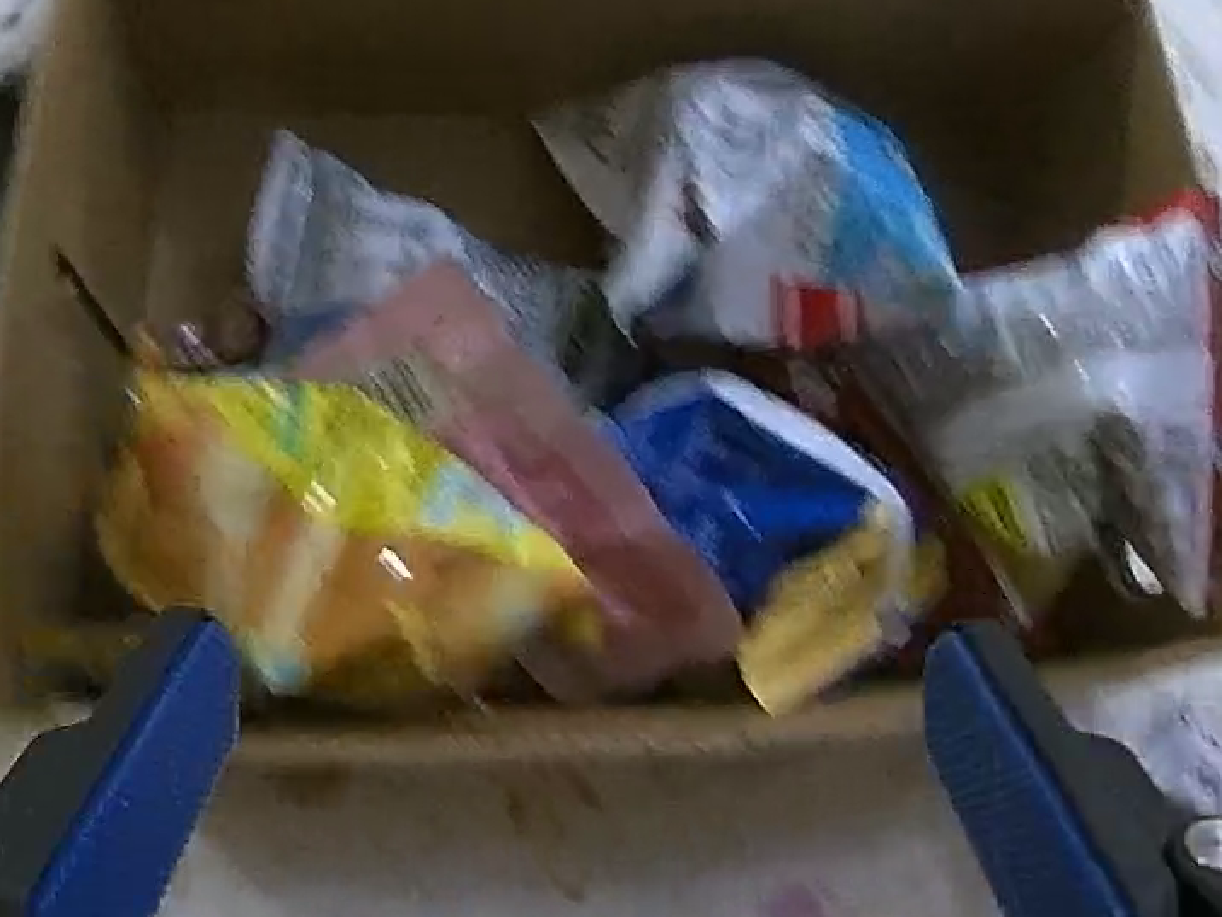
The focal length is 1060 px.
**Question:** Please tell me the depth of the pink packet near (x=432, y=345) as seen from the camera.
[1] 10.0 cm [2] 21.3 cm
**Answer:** 2

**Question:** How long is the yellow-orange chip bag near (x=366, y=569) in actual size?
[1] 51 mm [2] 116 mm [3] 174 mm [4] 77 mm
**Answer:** 4

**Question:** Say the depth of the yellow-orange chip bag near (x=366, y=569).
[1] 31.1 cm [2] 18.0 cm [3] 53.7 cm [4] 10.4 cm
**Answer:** 2

